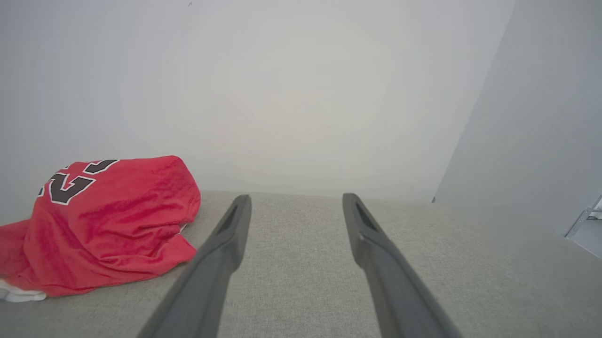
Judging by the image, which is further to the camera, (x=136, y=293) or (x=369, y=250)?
(x=136, y=293)

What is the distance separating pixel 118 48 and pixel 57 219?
1.261 feet

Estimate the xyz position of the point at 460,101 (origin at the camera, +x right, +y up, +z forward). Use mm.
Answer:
(456, 175, 649)

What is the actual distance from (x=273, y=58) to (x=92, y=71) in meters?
0.387

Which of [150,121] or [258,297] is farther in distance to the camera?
[150,121]

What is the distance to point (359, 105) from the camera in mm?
606

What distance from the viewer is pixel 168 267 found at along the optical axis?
256 mm

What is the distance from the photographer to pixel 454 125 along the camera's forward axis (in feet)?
2.231

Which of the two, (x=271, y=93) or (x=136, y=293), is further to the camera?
(x=271, y=93)

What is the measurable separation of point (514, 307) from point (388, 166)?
18.25 inches

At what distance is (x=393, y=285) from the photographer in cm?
6.3

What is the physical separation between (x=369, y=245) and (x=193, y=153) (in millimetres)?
598

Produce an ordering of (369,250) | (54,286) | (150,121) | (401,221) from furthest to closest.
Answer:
(150,121), (401,221), (54,286), (369,250)

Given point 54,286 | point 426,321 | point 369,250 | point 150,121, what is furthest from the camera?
point 150,121

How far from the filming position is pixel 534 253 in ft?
1.255

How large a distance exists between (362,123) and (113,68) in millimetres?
595

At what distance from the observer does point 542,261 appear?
1.197 feet

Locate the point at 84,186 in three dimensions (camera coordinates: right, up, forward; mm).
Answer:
(-261, -29, 272)

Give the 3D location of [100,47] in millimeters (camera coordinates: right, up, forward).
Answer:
(-408, 238, 457)

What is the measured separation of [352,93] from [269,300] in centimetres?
49.9

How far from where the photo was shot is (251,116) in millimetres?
572

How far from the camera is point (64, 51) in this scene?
0.450 m

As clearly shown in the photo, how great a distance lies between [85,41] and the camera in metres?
0.447
